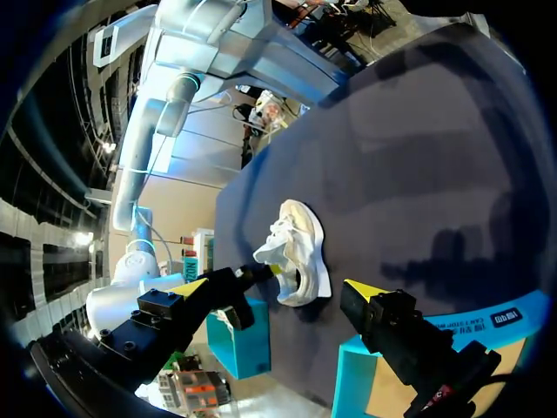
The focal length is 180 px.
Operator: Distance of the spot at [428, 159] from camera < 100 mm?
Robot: No.
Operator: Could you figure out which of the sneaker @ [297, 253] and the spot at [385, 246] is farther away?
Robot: The sneaker @ [297, 253].
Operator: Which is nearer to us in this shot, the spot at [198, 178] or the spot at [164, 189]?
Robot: The spot at [164, 189].
